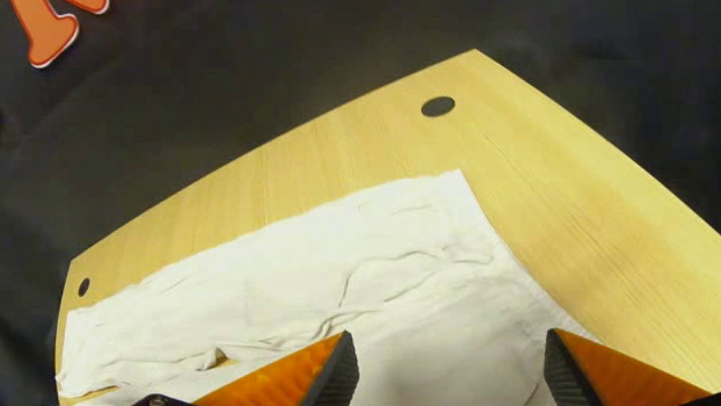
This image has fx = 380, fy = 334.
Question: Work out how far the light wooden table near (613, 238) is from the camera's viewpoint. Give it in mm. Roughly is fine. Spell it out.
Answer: two hundred eighty millimetres

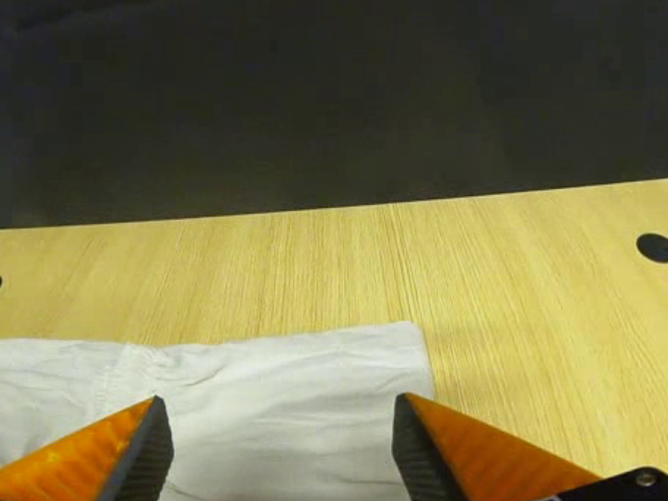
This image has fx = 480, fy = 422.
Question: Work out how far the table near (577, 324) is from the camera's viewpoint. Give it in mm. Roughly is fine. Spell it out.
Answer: four hundred two millimetres

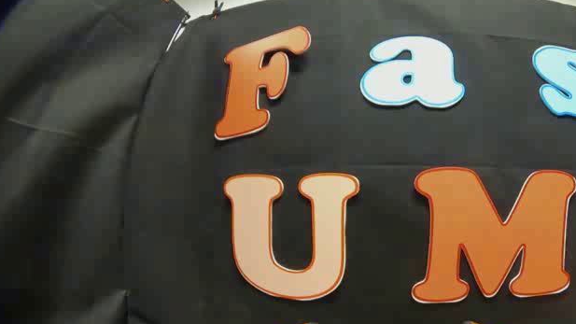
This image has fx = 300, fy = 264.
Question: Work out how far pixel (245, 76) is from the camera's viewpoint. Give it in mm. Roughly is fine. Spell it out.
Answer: seven hundred seventy-three millimetres

